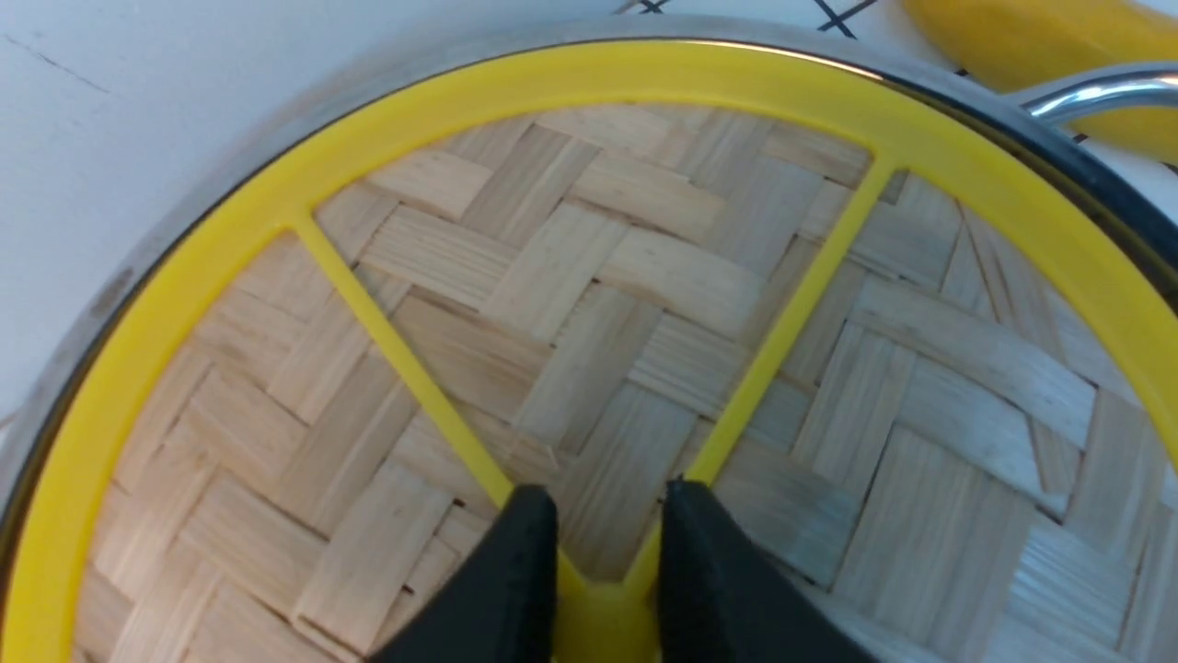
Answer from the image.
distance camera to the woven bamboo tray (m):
0.124
